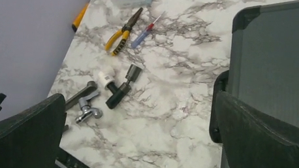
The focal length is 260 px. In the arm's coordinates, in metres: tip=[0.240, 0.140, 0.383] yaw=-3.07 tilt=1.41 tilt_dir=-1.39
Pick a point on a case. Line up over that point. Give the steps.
Case: pixel (295, 56)
Where the gripper would land: (272, 167)
Error right in the picture: about 0.081 m
Error up in the picture: about 0.132 m
Picture right, in the arm's axes = (cos(yaw), sin(yaw)) = (cos(-3.07), sin(-3.07)) = (-0.997, -0.072)
Picture up, in the arm's axes = (-sin(yaw), cos(yaw)) = (0.072, -0.997)
Move = error right * picture right + error up * picture up = 0.081 * (-0.997, -0.072) + 0.132 * (0.072, -0.997) = (-0.071, -0.137) m
New position = tip + move = (0.240, 0.140) + (-0.071, -0.137) = (0.169, 0.003) m
Length of the move = sqrt((-0.071)^2 + (-0.137)^2) = 0.154 m
Lined up before moving (within 0.02 m)? 0.154 >= 0.02, so no
